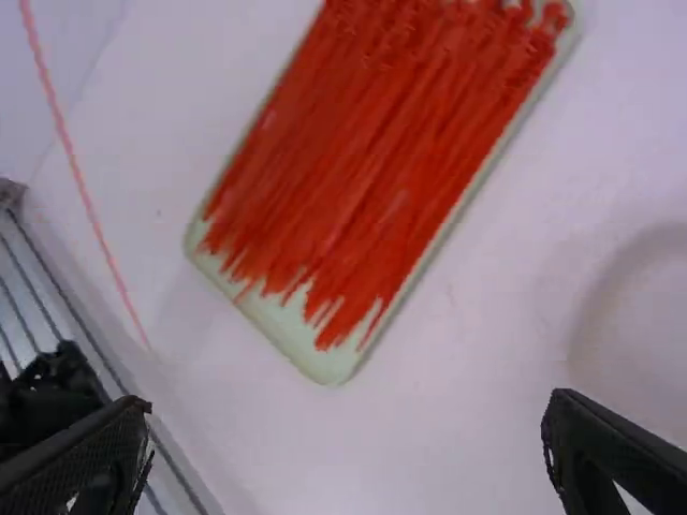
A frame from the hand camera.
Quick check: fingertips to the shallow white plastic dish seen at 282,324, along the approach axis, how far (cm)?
About 26.3 centimeters along the axis.
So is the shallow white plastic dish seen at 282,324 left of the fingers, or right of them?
Hmm, left.
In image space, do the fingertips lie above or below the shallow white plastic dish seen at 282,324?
In the image, the fingertips are below the shallow white plastic dish seen at 282,324.
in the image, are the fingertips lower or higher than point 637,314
In the image, the fingertips appear lower than point 637,314.
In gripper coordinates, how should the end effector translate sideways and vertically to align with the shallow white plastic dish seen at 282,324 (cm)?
The gripper should go 6.1 centimeters to the left and 15.4 centimeters down.
